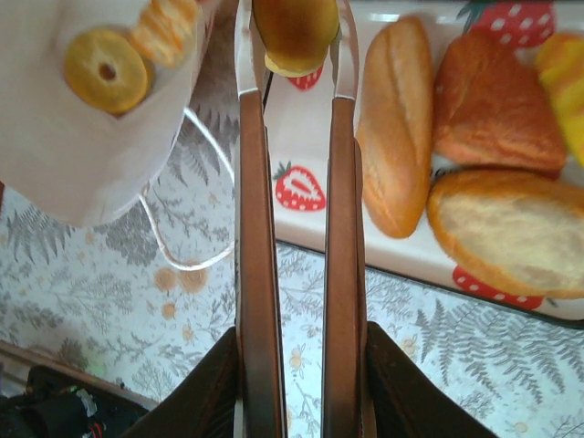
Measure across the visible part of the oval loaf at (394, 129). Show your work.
True size ≈ 19.4 cm
Endpoints: (393, 237), (397, 21)
Size in pixels = √((397 − 393)² + (237 − 21)²) = 216 px
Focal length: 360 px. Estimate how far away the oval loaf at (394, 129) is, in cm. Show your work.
Distance = focal length × true size ÷ size in pixels = 360 × 19.4 ÷ 216 = 32.3 cm
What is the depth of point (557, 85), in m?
0.276
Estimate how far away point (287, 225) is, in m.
0.380
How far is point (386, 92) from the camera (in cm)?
30.2
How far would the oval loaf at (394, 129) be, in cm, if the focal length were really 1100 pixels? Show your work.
Distance = focal length × true size ÷ size in pixels = 1100 × 19.4 ÷ 216 = 98.8 cm
